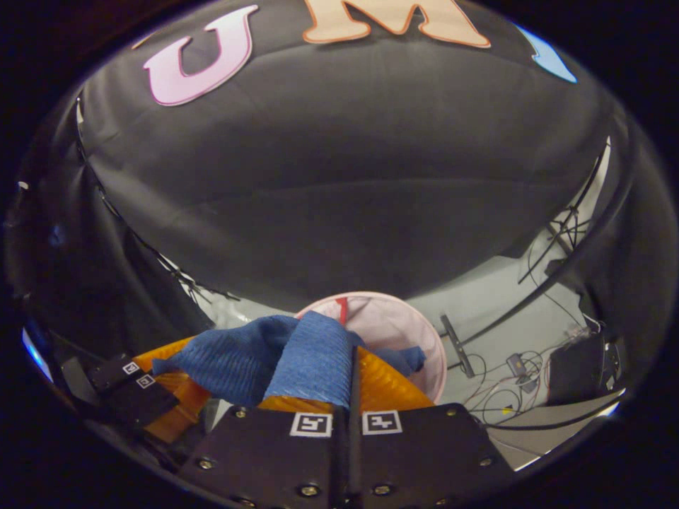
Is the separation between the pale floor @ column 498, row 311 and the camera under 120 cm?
yes
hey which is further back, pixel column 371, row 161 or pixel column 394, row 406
pixel column 371, row 161
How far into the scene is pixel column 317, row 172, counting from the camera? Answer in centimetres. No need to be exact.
about 42 cm
